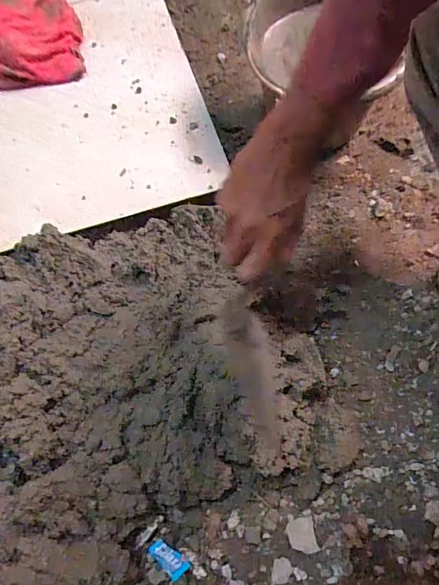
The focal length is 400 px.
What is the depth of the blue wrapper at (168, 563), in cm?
46.3
